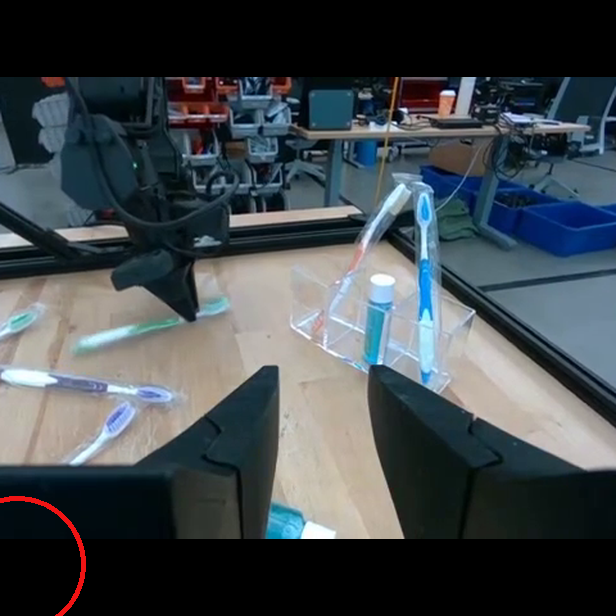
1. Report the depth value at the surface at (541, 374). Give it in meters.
0.437 meters.
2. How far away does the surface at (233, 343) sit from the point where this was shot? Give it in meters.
0.456 meters.
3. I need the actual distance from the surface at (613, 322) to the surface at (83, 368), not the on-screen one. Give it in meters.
2.479 meters.
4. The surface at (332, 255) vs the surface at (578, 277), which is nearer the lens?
The surface at (332, 255).
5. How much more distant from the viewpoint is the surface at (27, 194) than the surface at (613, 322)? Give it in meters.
0.956 meters.
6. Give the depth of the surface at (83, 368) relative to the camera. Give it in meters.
0.405 meters.
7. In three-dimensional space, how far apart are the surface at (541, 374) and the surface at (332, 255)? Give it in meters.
0.334 meters.
